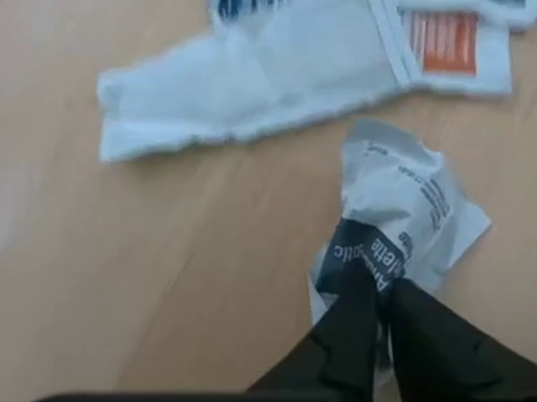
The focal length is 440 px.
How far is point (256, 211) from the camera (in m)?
0.113
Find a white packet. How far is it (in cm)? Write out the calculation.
Position in the image: (304, 62)
Opposite edges: (102, 128), (400, 29)
Apparent span = sqrt((400 - 102)^2 + (128 - 29)^2) = 314 px
Real span: about 8.6 cm
Depth = focal length * real span / apparent span = 440 * 8.6 / 314 = 12.1 cm
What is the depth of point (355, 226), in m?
0.107
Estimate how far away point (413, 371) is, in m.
0.084
